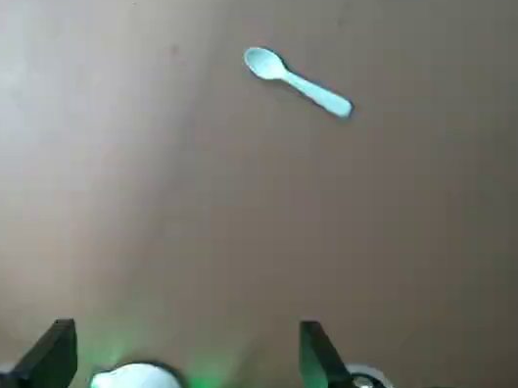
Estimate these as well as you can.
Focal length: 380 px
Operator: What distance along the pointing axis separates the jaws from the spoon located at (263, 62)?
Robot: 14in
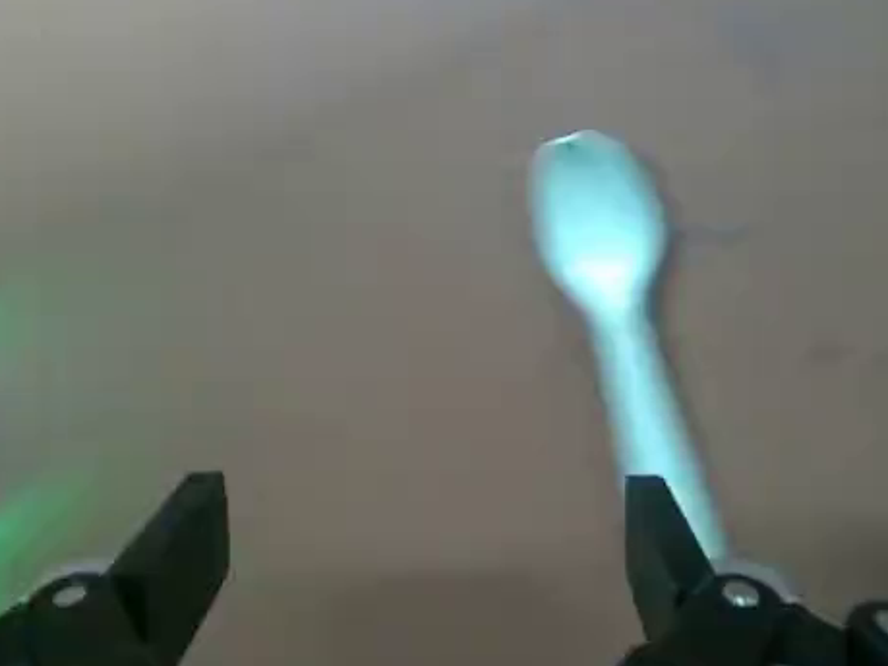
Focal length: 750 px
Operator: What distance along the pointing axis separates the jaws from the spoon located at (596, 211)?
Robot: 3in
